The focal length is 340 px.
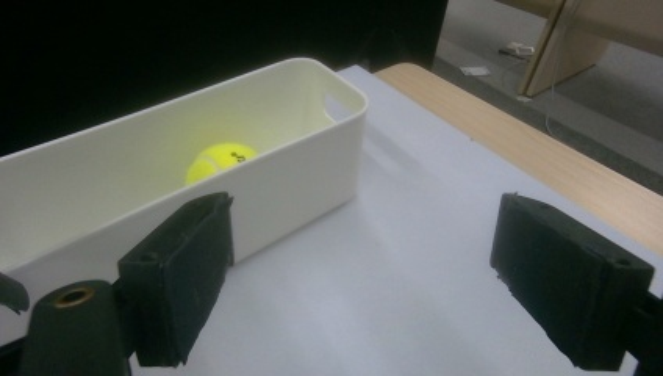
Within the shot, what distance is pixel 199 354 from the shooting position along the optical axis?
21.9 centimetres

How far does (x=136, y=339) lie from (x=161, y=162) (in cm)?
22.2

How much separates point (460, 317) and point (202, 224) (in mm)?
211

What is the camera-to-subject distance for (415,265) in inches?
10.26

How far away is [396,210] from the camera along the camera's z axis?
0.973 ft

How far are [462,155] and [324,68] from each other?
168mm

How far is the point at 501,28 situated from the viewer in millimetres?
2057

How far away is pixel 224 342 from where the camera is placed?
0.736ft

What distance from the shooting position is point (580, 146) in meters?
1.334

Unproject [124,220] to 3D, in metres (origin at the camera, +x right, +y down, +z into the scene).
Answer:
(-0.107, 0.017, 0.175)

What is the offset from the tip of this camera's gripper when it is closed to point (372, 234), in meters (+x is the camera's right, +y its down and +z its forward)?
(0.026, 0.032, 0.168)

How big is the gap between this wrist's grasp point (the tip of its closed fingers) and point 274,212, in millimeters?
141

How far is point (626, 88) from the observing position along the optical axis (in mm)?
1592

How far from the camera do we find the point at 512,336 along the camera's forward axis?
22.4 centimetres

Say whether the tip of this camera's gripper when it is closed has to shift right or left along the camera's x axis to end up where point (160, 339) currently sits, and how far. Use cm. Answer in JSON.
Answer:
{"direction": "left", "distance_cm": 4.2}

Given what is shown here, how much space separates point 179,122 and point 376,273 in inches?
7.32

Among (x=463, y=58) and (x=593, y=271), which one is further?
(x=463, y=58)

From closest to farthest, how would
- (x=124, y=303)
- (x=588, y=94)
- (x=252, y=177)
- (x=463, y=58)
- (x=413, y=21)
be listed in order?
(x=124, y=303)
(x=252, y=177)
(x=413, y=21)
(x=588, y=94)
(x=463, y=58)

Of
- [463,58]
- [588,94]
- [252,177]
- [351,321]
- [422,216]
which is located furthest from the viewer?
[463,58]

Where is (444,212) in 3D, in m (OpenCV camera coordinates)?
(0.099, 0.021, 0.296)

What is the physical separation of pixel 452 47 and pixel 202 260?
2.128m

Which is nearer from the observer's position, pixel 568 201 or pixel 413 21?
pixel 568 201

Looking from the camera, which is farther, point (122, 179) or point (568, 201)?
point (568, 201)

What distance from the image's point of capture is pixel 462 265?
260mm

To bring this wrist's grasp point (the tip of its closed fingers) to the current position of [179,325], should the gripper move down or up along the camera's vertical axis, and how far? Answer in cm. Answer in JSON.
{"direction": "down", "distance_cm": 2.1}

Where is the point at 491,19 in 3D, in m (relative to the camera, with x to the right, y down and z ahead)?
(1.027, -1.072, 2.156)
